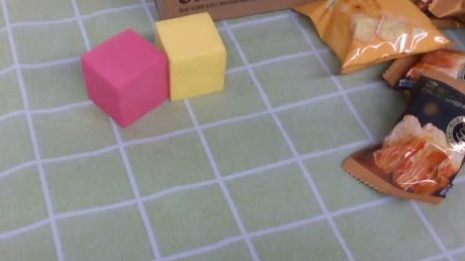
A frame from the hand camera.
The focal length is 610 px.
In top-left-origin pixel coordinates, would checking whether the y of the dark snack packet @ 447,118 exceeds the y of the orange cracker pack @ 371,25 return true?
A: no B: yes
B
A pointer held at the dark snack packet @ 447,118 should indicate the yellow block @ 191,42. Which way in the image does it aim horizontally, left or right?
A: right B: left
B
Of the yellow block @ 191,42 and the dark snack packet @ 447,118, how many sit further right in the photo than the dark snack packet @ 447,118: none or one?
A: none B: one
A
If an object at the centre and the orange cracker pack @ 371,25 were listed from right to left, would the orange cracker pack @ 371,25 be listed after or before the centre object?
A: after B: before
B
